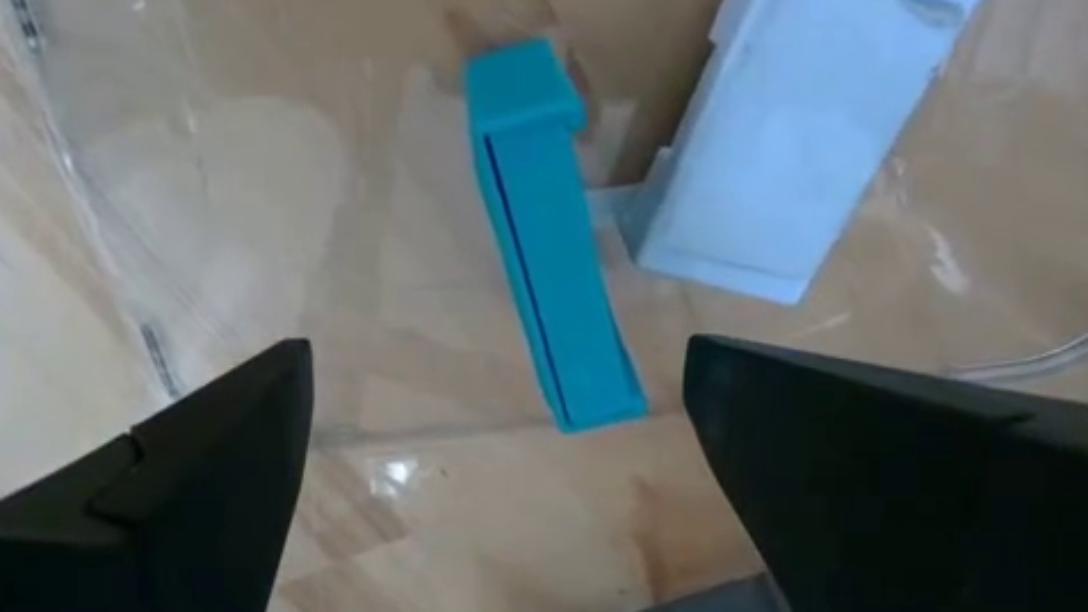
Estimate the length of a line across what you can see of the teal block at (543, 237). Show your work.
Physical size ~ 1.5 cm
Opposite edges: (497, 247), (591, 227)
Size in the image = sqrt((591 - 497)**2 + (247 - 227)**2) = 96 px
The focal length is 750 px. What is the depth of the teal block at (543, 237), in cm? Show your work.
Distance = focal length * physical size / size in the image = 750 * 1.5 / 96 = 11.7 cm
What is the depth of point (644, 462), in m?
0.19
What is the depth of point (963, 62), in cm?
13.9
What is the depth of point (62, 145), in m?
0.15
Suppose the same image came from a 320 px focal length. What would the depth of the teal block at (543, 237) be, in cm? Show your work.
Distance = focal length * physical size / size in the image = 320 * 1.5 / 96 = 5.0 cm
